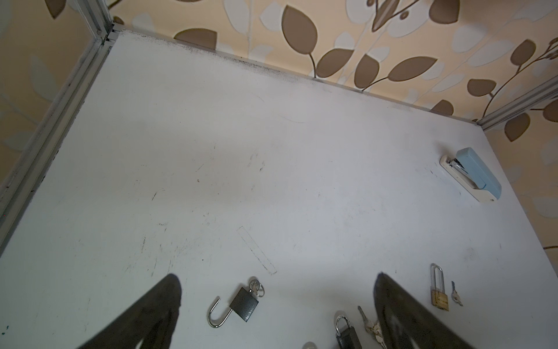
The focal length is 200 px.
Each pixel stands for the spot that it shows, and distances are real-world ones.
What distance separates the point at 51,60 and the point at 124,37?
0.132 m

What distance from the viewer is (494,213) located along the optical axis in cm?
52.6

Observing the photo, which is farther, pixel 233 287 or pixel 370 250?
pixel 370 250

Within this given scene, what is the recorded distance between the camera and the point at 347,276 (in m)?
0.346

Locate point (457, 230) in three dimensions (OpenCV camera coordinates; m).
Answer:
(0.428, 0.124, 0.464)

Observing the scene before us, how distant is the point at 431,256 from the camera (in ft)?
1.354

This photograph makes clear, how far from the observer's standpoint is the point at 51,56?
0.348 metres

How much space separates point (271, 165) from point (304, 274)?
19.4 cm

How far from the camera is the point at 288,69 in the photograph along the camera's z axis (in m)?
0.541

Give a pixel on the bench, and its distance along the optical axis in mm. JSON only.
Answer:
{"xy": [272, 151], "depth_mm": 405}

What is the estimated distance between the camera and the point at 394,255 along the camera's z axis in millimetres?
390

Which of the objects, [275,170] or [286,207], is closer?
[286,207]

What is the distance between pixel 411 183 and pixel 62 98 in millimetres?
751

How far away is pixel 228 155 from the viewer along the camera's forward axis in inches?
14.71

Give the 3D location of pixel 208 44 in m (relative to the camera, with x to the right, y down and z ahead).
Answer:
(-0.175, -0.304, 0.484)

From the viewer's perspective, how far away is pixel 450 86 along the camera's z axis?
1.946ft

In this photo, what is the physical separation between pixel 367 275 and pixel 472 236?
327 millimetres

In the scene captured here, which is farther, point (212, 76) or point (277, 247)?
point (212, 76)

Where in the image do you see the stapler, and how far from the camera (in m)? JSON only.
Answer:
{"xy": [471, 178], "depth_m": 0.511}
